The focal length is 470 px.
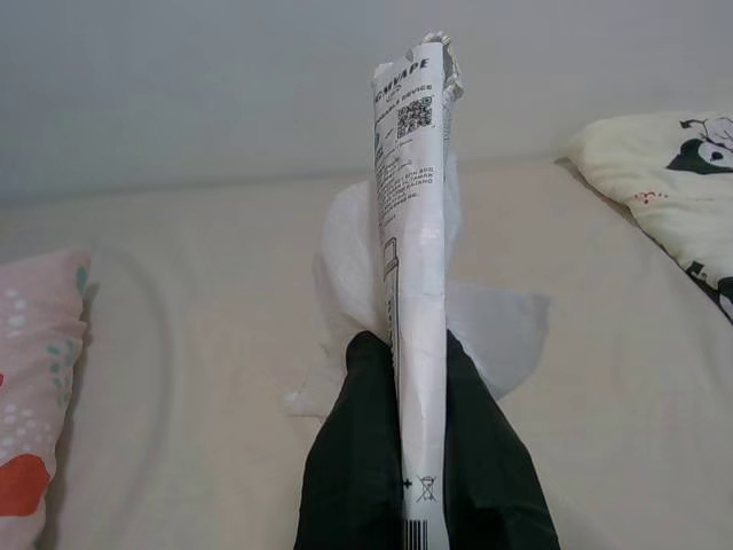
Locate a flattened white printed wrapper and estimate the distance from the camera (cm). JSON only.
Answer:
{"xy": [415, 230], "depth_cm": 9.5}

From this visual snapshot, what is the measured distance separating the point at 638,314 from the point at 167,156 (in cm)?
82.7

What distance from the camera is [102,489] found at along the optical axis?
0.460 metres

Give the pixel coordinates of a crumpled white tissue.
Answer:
(493, 325)

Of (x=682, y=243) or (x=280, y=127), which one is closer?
(x=682, y=243)

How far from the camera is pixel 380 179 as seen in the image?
0.110 meters

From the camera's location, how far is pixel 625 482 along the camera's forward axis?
1.419 feet

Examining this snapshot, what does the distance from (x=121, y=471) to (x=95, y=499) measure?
0.102ft

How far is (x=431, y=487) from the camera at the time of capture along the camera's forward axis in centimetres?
6.5

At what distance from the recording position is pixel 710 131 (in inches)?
32.87

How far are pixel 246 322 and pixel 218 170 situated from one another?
1.336 feet

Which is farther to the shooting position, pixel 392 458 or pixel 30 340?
pixel 30 340

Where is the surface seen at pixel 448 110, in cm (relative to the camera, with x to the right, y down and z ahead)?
(1.7, -3.8, 10.6)

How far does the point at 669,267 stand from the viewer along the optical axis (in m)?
0.644

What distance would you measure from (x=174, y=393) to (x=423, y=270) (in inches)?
20.89

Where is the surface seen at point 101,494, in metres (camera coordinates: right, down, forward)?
(-0.266, 0.213, 0.456)

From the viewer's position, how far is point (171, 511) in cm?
44.0

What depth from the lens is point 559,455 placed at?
457 mm

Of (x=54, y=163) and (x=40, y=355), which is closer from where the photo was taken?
(x=40, y=355)
